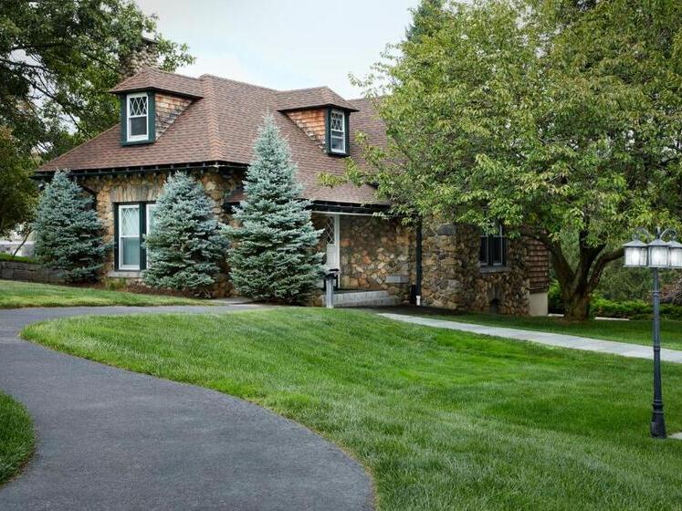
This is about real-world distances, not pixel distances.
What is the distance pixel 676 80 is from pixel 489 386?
8.39 meters

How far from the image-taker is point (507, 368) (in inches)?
522

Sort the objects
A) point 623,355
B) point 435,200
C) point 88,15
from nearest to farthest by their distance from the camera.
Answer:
1. point 623,355
2. point 435,200
3. point 88,15

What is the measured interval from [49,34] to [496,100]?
1702 cm

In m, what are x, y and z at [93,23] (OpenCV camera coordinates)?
(-8.19, -7.69, 26.50)

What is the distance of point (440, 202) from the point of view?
18395mm

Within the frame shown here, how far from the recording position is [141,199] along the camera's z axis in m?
21.7

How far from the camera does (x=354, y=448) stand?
21.0ft

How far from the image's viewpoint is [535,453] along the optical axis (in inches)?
267

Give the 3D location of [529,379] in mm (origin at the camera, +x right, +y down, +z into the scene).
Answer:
(2883, 1887, 12181)

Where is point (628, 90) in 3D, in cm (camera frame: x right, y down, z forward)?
(562, -322, 1559)

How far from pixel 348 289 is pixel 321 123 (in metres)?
5.24

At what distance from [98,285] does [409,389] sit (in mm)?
13747

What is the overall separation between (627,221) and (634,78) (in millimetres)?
3240

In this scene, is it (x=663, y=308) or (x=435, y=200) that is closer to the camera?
(x=435, y=200)

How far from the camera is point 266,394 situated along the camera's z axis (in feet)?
26.8

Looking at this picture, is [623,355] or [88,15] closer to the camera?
[623,355]

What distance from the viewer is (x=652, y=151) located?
16077 mm

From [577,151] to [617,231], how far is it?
1.99 meters

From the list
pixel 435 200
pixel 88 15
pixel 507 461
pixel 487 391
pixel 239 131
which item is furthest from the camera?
pixel 88 15

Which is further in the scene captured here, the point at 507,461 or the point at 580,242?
the point at 580,242

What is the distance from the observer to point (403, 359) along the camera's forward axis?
13.6 meters

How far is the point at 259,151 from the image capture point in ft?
64.2
